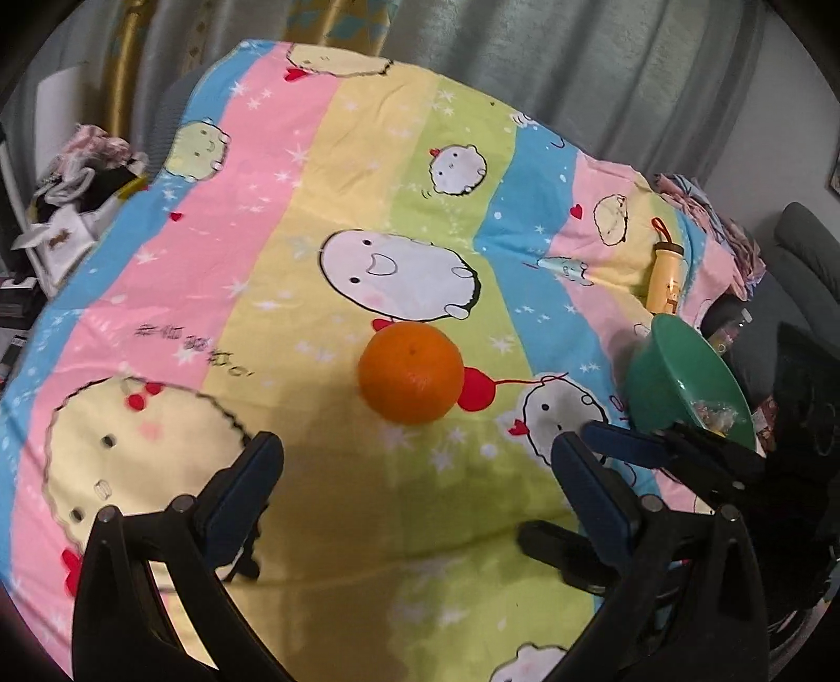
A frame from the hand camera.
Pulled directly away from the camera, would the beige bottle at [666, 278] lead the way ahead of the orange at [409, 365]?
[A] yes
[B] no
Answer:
[A]
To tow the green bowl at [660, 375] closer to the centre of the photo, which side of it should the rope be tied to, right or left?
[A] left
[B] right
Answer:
[A]
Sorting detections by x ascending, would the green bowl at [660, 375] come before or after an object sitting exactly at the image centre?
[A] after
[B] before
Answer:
[A]
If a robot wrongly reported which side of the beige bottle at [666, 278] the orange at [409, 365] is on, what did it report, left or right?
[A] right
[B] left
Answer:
[A]
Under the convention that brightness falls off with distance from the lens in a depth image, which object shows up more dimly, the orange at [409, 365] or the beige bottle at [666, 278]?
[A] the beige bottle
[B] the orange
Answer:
[A]
